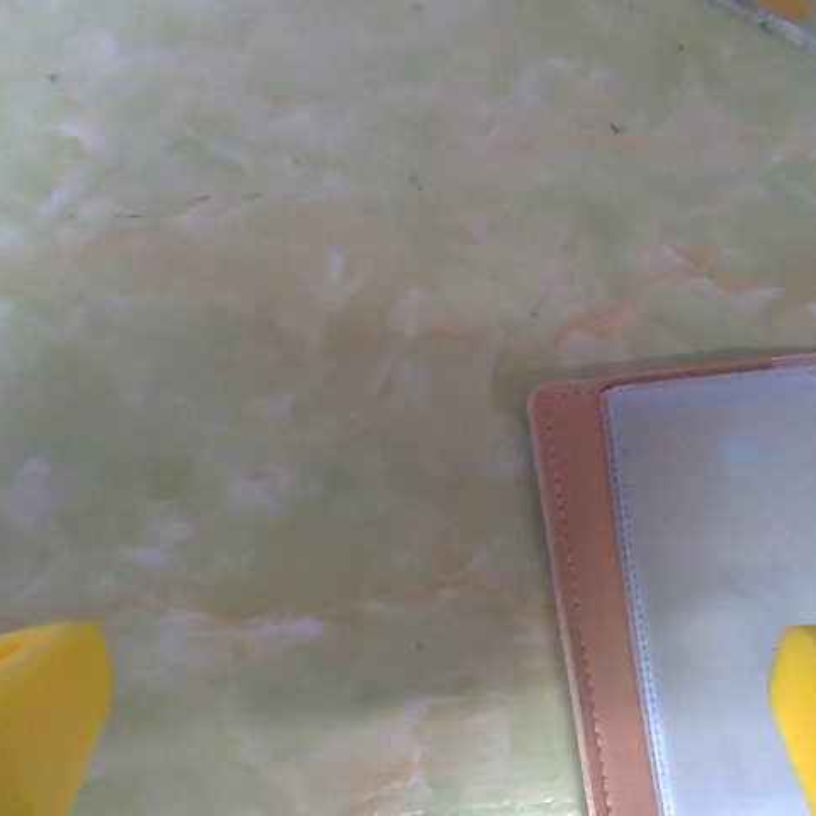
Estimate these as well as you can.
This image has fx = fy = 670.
How far in the gripper's pointing direction does the card holder seen at (728, 505) lie beyond the fingertips? Report lengths in cm.
5
left or right to line up w/ the card holder seen at (728, 505)?
right
